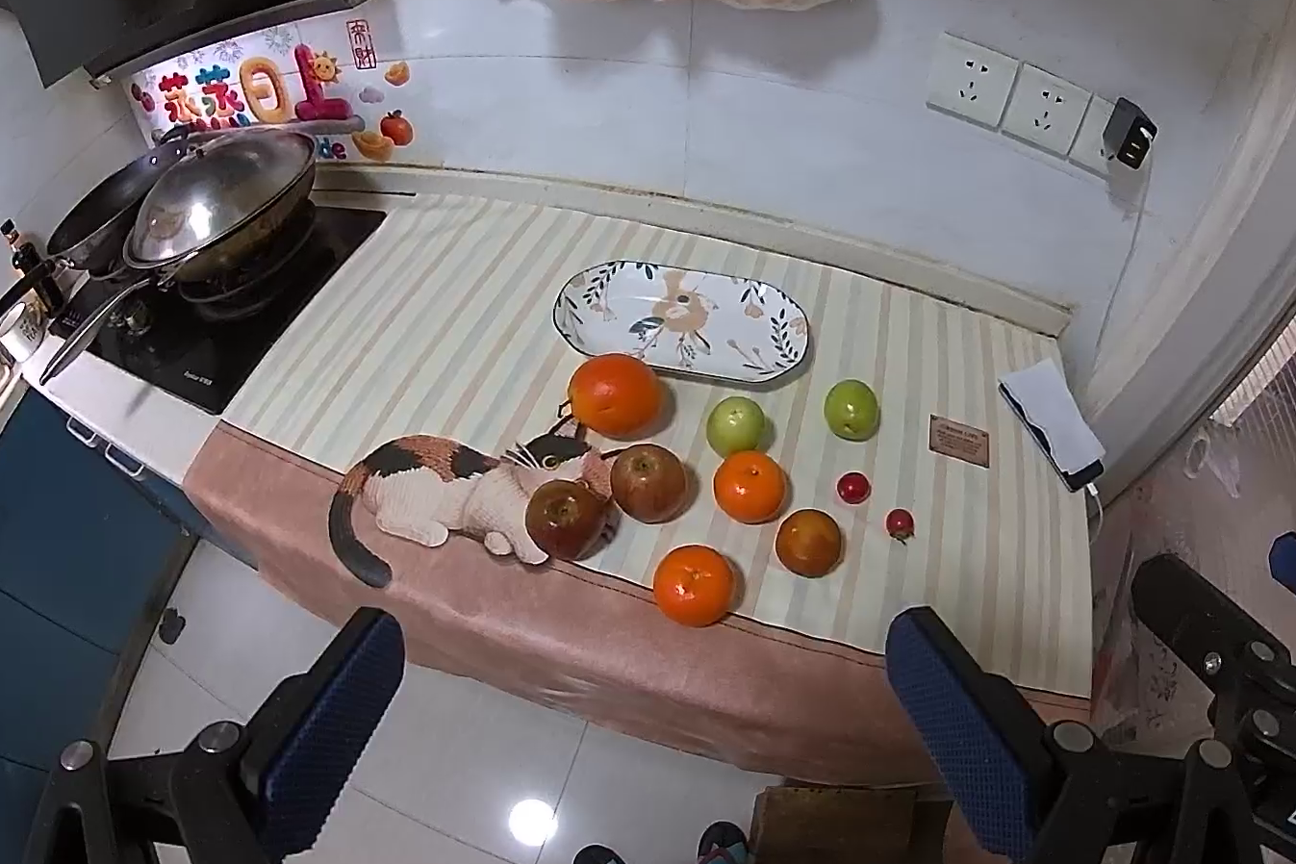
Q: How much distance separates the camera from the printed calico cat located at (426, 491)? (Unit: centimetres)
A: 53.0 centimetres
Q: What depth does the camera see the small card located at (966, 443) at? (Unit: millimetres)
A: 564 millimetres
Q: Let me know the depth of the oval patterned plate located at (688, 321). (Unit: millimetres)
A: 647 millimetres
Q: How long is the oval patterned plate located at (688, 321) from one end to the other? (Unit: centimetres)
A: 28.0 centimetres
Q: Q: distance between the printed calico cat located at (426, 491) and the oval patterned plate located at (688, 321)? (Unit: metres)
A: 0.332 metres
